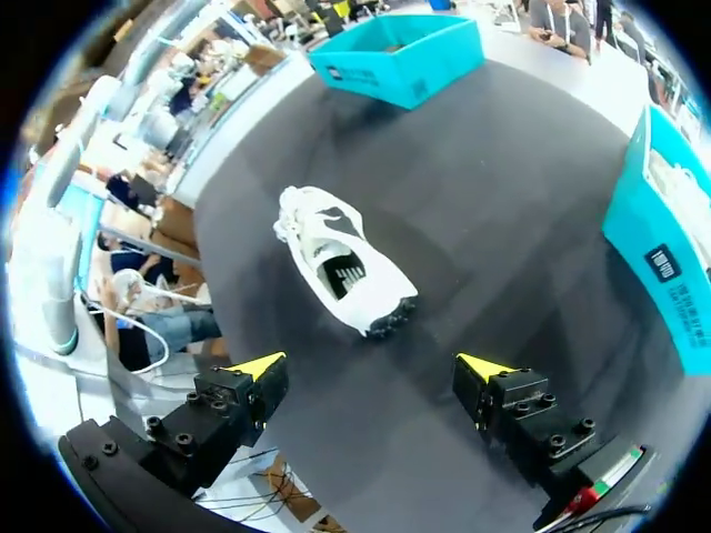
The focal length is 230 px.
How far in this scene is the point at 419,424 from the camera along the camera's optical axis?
0.842 ft

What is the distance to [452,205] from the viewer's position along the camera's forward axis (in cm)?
31.7

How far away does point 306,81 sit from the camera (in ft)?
2.081

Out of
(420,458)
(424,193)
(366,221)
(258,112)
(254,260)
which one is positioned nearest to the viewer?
(420,458)

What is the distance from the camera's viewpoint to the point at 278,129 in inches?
22.71

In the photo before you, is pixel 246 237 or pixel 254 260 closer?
pixel 254 260

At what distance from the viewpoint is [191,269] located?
5.776 feet

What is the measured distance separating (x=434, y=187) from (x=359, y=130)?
9.14 inches

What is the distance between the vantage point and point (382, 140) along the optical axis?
40.0 centimetres

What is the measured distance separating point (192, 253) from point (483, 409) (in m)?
2.208

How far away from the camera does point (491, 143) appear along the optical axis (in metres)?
0.314

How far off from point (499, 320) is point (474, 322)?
0.032 m

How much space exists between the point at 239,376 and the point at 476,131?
17.92 inches

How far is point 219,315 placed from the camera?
0.463 metres

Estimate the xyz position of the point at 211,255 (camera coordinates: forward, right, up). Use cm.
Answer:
(53.6, -44.0, 4.8)

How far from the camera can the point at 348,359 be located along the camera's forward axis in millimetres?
320

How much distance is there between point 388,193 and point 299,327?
0.859 feet

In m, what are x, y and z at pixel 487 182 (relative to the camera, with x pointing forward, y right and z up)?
(0.303, 0.175, 0.137)

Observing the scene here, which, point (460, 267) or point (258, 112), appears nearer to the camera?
point (460, 267)

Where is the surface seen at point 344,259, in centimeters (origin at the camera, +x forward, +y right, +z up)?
(29.8, -3.4, 1.8)

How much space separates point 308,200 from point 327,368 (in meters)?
0.250

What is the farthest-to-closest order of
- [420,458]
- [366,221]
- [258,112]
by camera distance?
[258,112], [366,221], [420,458]

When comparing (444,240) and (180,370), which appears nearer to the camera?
(444,240)
